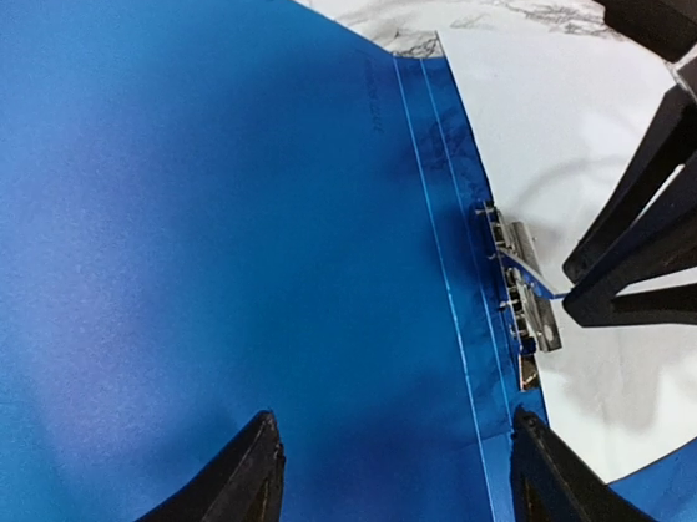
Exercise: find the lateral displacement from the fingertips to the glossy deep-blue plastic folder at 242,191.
Left 3.0 inches.

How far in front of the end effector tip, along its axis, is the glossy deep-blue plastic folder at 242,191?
5.0 inches.

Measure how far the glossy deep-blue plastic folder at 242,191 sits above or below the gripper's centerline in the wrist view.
Up 0.5 inches.

